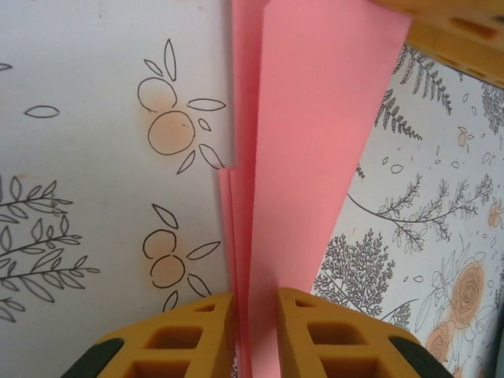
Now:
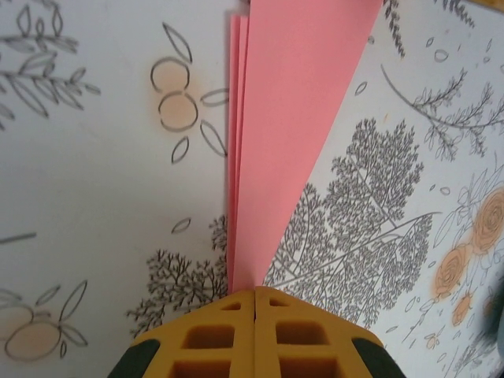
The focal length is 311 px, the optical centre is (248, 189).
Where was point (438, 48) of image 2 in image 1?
[393, 164]
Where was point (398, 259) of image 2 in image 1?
hidden
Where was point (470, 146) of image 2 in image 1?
[435, 234]
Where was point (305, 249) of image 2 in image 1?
hidden
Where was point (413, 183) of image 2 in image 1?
[387, 280]
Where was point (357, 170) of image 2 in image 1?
[332, 281]
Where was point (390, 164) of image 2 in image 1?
[363, 269]
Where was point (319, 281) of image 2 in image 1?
out of view
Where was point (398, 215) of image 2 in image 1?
[376, 311]
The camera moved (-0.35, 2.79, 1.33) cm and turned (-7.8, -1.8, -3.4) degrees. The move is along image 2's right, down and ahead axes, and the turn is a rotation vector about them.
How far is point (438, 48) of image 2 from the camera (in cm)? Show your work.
Match in image 1: (393, 164)
Lens distortion: small
Without the rotation = (393, 164) rotated by (7.8, 1.8, 3.4) degrees = (411, 129)
Parallax in y = 129 − 48 = 81 px
Pixels from centre = 129 − 189 = -60 px
Depth = (focal length × move down − pixels from centre × move ahead) / parallax = (311 × 2.79 − (-60) × 1.33) / 81 = (867.69 − (-79.8)) / 81 = 947.49 / 81 = 11.7 cm
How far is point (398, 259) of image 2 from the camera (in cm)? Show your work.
Match in image 1: hidden, so can't triangulate
Depth ≈ 13.5 cm
